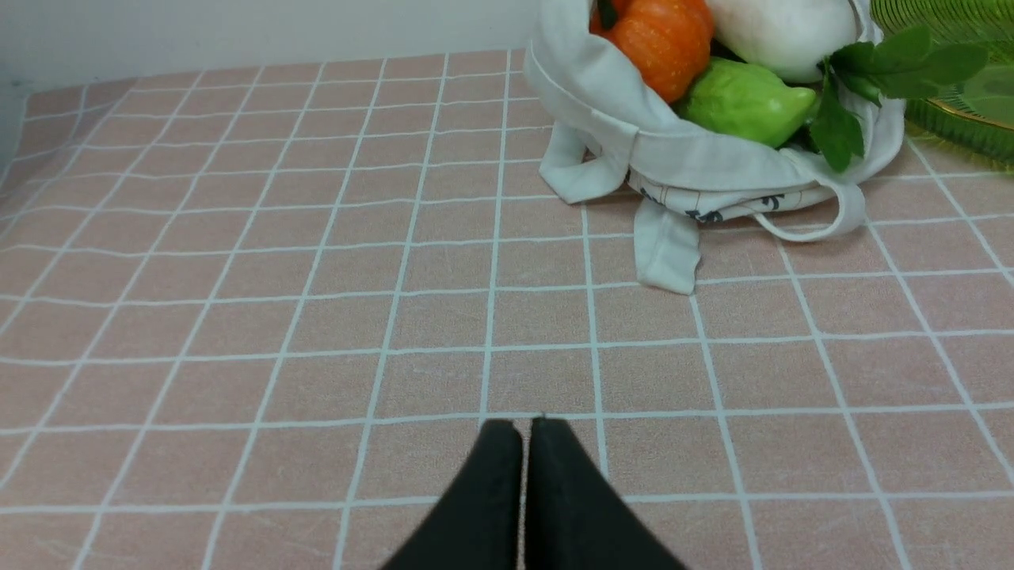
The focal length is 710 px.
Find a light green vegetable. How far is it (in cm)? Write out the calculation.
Position in the image: (741, 104)
Opposite edges: (695, 80), (800, 126)
Span in the image = √((800 - 695)² + (126 - 80)²) = 115 px
Real span ≈ 6.3 cm
Depth = focal length · real span / span in the image = 710 · 6.3 / 115 = 38.9 cm
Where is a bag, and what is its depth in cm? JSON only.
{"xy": [709, 176], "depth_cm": 33.3}
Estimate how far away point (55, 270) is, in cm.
38.8
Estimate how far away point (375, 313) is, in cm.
34.7
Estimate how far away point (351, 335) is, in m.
0.337
